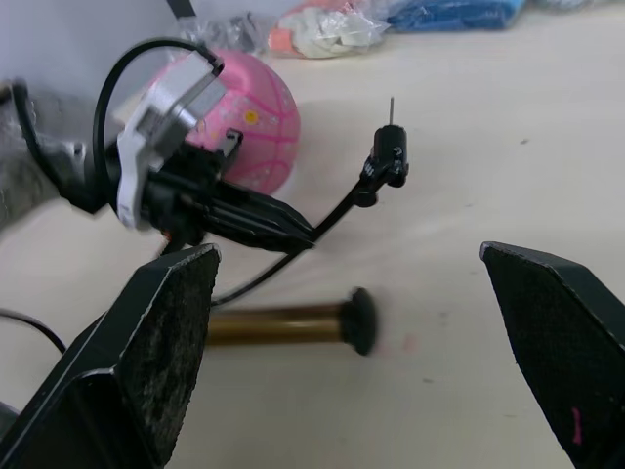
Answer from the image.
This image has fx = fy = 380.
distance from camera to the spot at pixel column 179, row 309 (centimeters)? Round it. Somewhere near 7 centimeters.
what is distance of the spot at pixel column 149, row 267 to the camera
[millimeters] Around 75 millimeters.
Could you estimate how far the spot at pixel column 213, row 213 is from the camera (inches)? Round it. It's 9 inches away.
